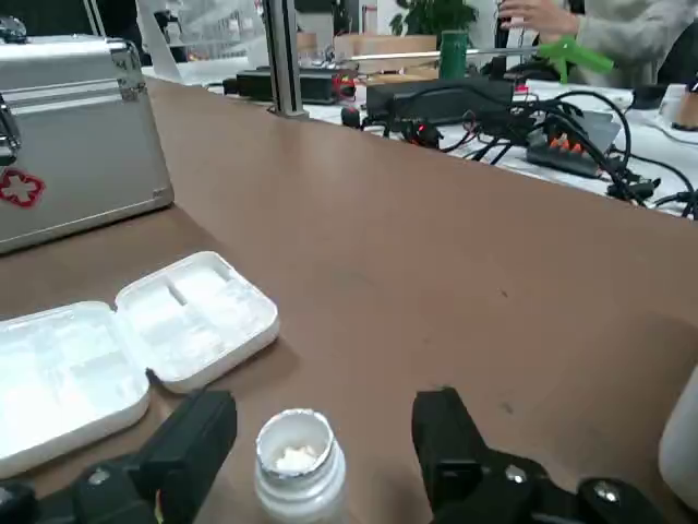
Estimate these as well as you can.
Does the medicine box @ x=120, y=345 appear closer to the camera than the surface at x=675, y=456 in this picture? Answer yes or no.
no
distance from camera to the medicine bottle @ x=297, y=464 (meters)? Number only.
0.146
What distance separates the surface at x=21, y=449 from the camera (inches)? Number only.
7.1
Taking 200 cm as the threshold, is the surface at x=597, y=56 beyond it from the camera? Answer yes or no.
no
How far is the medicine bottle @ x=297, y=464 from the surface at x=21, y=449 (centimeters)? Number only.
12.8
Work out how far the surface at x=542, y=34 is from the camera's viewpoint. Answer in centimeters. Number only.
110.1
